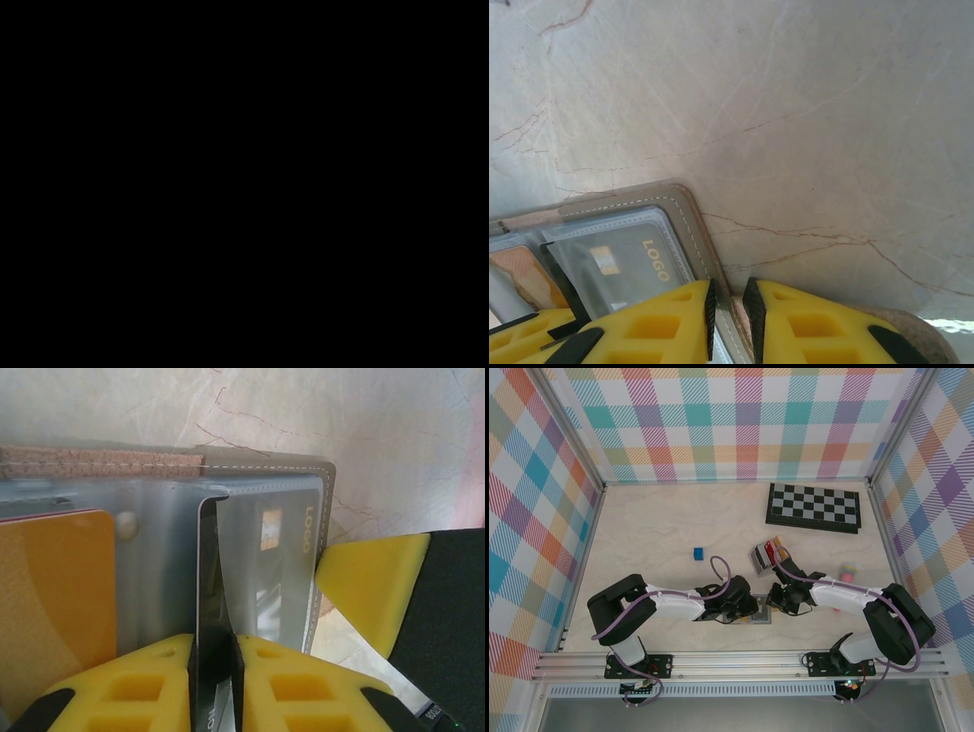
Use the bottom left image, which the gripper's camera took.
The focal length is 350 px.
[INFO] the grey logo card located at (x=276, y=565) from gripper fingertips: 30mm
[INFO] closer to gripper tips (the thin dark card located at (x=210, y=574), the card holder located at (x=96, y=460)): The thin dark card
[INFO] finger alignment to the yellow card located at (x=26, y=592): 32mm left, 37mm up
